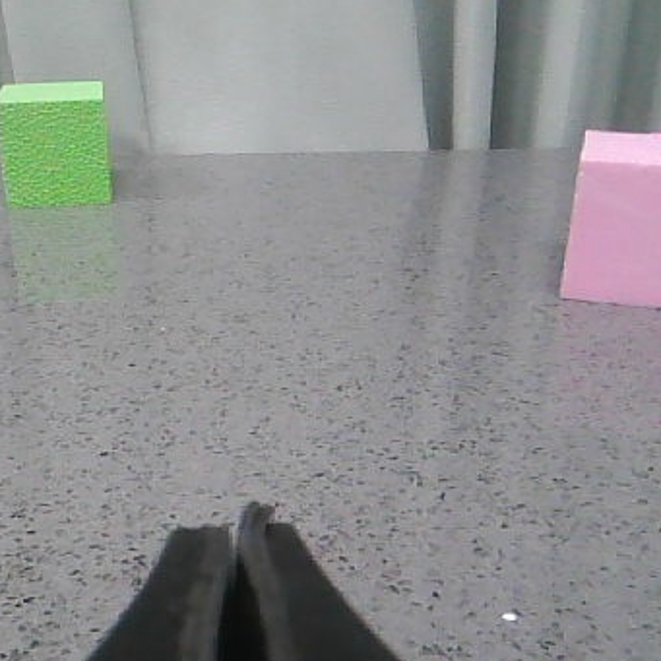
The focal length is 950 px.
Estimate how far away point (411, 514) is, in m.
0.266
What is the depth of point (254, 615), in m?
0.098
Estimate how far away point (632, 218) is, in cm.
38.5
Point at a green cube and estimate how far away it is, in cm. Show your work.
Pixel: (49, 125)
Edges: (1, 148), (107, 140)
Size in pixels = sqrt((107 - 1)^2 + (148 - 140)^2) = 106 px
Actual size: about 6.0 cm
Depth = focal length * actual size / size in pixels = 950 * 6.0 / 106 = 53.8 cm
